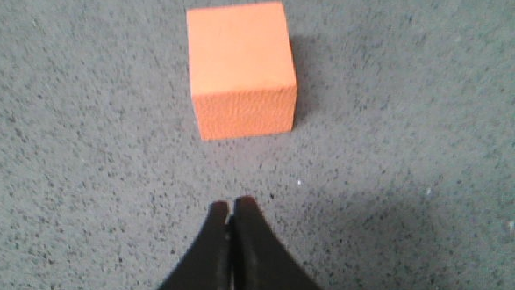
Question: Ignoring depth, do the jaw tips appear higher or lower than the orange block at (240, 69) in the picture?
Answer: lower

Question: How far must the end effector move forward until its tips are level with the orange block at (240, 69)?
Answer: around 13.7 cm

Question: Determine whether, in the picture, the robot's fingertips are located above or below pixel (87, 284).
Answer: above

